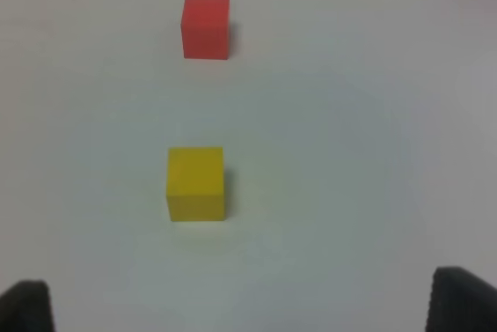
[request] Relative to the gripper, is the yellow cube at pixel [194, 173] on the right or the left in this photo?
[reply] left
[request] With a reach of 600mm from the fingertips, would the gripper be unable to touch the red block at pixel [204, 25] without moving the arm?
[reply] no
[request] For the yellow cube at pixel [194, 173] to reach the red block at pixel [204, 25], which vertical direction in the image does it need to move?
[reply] up
